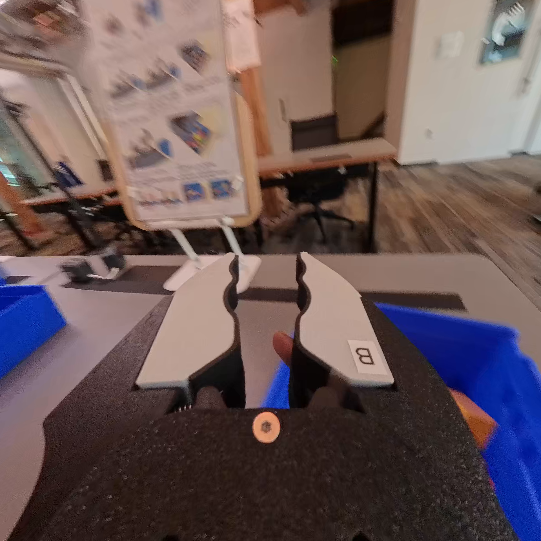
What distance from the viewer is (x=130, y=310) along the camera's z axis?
530 mm

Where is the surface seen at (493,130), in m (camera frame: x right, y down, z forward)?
(3.289, -2.070, 3.352)

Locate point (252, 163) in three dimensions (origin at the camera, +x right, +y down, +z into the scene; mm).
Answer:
(-34, -198, 421)

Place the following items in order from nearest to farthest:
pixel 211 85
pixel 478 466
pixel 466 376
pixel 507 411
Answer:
pixel 478 466
pixel 507 411
pixel 466 376
pixel 211 85

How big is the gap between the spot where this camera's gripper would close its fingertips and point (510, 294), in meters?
0.487

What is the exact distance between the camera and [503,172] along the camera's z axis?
291.3cm

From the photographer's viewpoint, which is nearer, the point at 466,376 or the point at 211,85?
the point at 466,376

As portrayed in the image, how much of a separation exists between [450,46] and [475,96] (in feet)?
2.483

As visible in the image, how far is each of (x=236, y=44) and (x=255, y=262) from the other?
97.79 inches

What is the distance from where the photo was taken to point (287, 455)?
46 mm

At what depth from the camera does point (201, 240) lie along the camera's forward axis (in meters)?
2.661

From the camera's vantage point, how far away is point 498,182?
2678 millimetres

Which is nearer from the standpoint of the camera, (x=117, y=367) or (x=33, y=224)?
(x=117, y=367)

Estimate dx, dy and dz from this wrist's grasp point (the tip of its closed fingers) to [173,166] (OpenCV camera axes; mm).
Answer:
(-196, -202, 317)

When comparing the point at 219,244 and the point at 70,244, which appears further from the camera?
the point at 70,244

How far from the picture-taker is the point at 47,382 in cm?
39.2

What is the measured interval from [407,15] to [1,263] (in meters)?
5.412

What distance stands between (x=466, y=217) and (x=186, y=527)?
279.7 cm

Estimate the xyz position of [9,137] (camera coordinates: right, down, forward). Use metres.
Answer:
(-5.266, -2.674, 4.579)

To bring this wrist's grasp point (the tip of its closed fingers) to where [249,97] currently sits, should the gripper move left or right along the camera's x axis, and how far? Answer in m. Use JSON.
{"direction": "left", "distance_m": 0.210}

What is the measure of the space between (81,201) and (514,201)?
4226 millimetres

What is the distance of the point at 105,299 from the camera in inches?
23.05

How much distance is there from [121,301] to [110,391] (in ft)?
2.006

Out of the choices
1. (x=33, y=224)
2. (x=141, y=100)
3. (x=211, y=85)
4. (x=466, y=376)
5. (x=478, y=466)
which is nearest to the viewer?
(x=478, y=466)

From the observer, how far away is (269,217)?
2955mm

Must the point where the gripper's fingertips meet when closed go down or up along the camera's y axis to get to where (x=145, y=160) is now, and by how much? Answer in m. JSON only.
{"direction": "up", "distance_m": 0.222}

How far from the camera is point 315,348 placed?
0.072m
